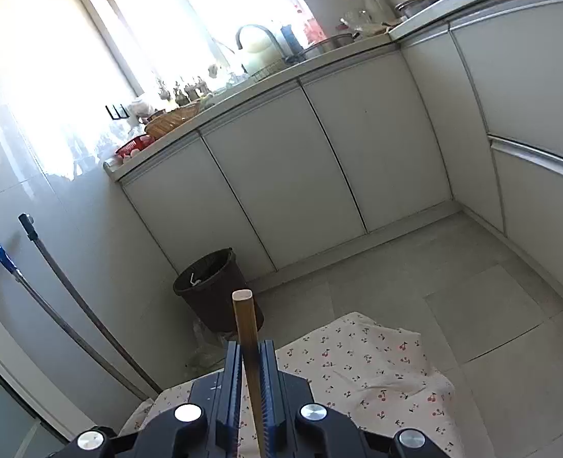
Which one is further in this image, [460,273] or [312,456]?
[460,273]

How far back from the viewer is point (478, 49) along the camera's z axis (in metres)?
0.54

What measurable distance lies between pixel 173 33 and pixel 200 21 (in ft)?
0.57

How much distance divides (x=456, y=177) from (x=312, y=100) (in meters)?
0.60

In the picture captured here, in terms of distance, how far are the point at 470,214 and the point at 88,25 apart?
228.7 cm

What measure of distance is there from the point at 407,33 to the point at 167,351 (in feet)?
4.43

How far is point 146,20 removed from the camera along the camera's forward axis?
1.49 m

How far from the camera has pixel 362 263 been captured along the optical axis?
1.24 meters

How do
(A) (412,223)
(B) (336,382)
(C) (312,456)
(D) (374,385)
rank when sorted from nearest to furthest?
1. (C) (312,456)
2. (D) (374,385)
3. (B) (336,382)
4. (A) (412,223)

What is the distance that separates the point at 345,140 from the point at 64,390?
1161 millimetres

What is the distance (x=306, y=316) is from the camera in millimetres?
1096

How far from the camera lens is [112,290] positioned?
2.943 feet

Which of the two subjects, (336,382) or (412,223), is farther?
(412,223)

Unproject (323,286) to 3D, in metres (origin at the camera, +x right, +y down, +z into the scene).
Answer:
(0.166, 0.222, 1.228)

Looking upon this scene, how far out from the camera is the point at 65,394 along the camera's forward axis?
21.10 inches

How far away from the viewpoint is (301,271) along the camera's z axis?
51.81 inches

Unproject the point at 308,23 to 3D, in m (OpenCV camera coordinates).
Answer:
(0.169, -1.095, 1.410)

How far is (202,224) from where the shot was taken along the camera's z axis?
1.23 m

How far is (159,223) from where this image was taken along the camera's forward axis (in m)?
1.23

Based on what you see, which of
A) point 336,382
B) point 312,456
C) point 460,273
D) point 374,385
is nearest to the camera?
point 312,456

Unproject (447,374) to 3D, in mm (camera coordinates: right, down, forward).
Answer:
(410, 329, 625)

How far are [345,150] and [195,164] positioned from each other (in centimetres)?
55.5
